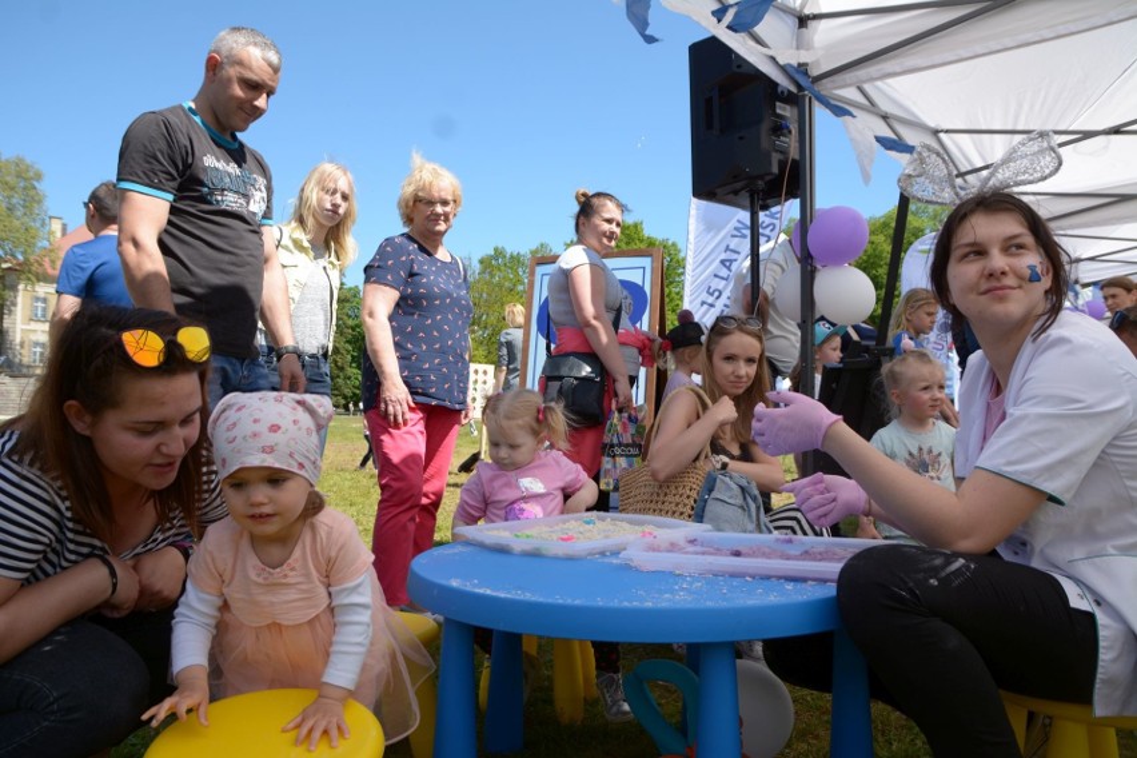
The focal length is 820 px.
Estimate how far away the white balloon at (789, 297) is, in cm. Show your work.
Endpoints: (793, 265), (793, 321)
Actual size: about 31.7 cm
Apparent size = 321 - 265 = 56 px
Distance = focal length * actual size / apparent size = 820 * 31.7 / 56 = 464.2 cm
